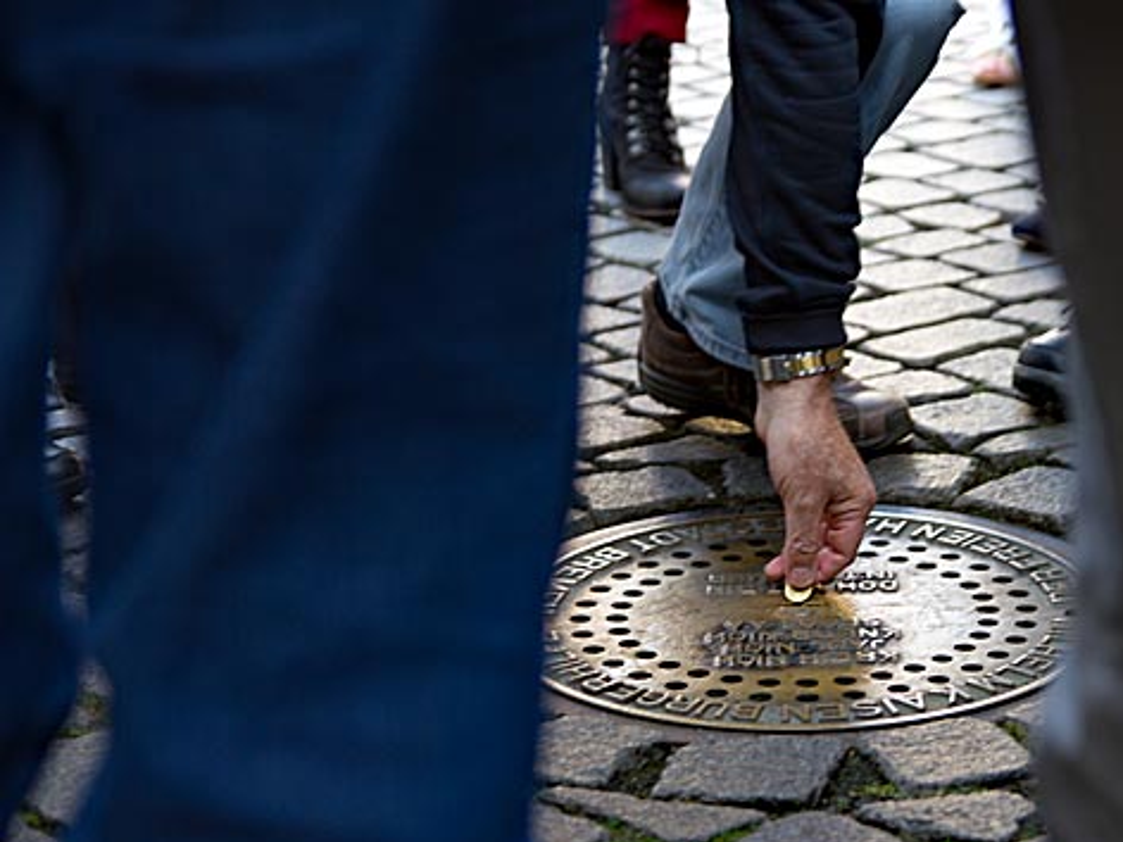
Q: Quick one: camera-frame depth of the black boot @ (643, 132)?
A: Approximately 4.91 m.
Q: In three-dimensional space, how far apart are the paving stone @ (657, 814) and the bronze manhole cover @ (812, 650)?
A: Approximately 0.34 m.
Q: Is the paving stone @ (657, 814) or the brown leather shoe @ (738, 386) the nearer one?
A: The paving stone.
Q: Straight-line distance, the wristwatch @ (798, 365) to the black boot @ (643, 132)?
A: Approximately 1.56 m.
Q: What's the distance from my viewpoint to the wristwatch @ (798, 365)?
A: Approximately 3.40 m.
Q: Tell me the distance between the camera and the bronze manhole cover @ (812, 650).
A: Approximately 3.30 m.
